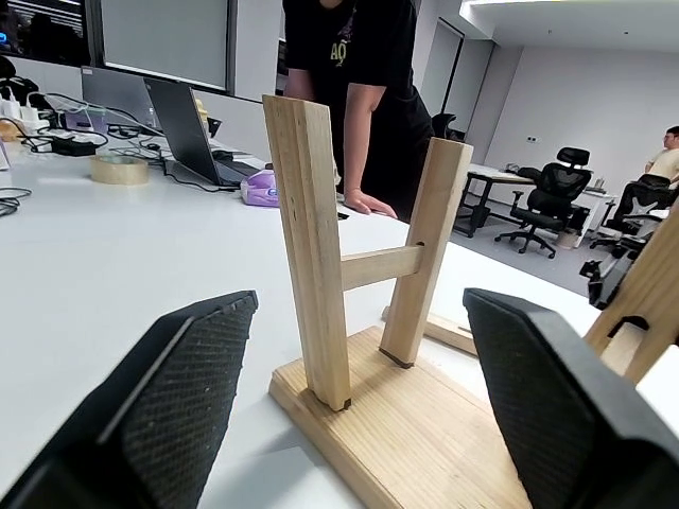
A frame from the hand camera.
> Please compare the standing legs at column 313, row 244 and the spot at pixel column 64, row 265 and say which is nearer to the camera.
the standing legs at column 313, row 244
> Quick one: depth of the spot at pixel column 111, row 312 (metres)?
0.334 metres
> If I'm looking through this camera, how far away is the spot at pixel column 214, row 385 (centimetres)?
7.4 centimetres
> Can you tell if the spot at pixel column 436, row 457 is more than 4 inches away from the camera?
yep
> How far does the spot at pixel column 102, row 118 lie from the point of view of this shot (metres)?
1.156 metres
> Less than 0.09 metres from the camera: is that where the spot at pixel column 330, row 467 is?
nope
